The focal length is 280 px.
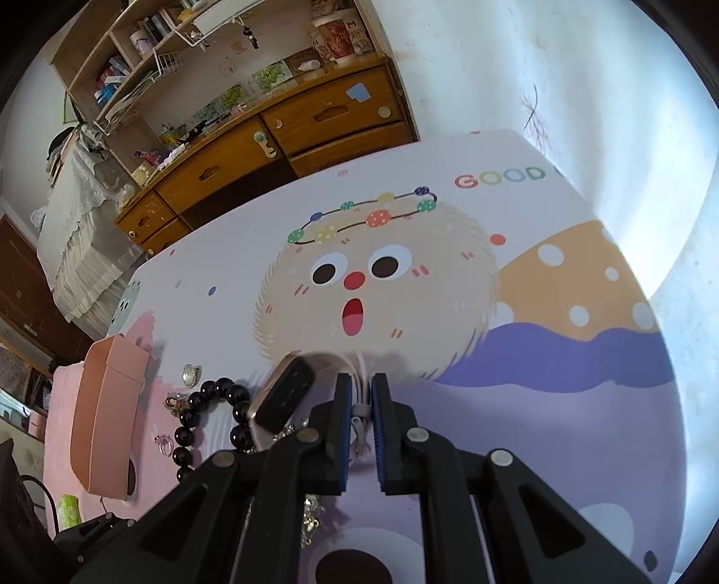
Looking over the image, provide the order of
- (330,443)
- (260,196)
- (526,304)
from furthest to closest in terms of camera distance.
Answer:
(260,196)
(526,304)
(330,443)

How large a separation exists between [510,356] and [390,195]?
162mm

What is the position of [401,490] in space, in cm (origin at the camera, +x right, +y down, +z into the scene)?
(1.1, 5.1, 6.4)

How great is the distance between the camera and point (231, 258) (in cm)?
25.9

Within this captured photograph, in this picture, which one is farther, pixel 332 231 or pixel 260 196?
pixel 260 196

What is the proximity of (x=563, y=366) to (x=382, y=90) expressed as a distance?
2.226 ft

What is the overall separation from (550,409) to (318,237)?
20.3 centimetres

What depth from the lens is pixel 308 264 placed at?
0.21 m

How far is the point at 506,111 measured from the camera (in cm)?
21.8

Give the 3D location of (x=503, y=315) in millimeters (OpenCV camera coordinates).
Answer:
(76, 3, 133)

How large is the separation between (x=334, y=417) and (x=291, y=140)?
742mm

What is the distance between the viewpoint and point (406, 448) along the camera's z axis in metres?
0.07

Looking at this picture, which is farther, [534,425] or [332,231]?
[332,231]

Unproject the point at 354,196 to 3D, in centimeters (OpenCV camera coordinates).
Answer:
(-0.6, -10.3, 23.6)

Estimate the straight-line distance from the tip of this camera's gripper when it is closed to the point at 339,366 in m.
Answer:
0.03

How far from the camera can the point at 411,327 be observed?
0.491 ft

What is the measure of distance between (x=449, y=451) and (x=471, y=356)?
70mm

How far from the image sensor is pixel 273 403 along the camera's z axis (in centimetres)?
12.9

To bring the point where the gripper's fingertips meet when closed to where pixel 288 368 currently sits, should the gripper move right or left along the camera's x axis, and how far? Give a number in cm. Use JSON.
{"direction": "left", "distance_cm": 3.9}

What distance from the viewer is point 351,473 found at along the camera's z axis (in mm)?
119

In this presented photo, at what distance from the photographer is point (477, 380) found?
122 mm

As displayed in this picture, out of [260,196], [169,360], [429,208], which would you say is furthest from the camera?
[260,196]

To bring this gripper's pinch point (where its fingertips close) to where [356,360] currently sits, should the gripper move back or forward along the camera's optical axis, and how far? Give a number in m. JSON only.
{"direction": "forward", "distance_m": 0.020}

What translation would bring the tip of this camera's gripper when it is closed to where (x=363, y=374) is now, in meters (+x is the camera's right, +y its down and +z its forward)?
(0.000, -0.003, 0.009)

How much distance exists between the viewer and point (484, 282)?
0.484ft

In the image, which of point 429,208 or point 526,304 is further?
point 429,208

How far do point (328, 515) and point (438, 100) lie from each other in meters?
0.41
